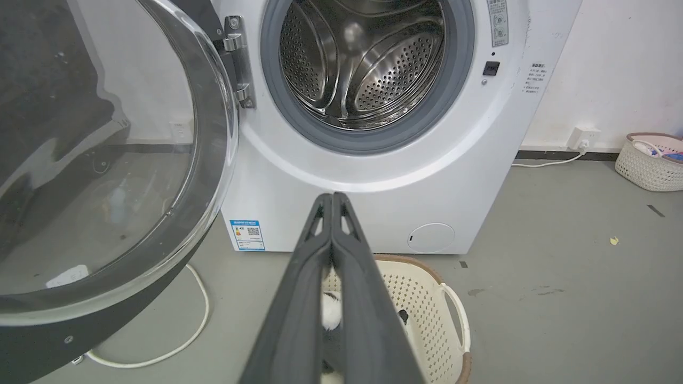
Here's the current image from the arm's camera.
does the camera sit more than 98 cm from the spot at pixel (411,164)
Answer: No
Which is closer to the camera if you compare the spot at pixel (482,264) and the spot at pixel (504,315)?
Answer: The spot at pixel (504,315)
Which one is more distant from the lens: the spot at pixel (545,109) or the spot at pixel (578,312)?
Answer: The spot at pixel (545,109)
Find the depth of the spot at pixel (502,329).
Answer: About 55.1 cm
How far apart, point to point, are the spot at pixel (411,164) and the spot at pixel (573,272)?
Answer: About 56.7 cm
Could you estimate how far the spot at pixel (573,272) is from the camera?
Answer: About 66.3 cm
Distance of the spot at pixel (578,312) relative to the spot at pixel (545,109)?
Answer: About 75.3 cm
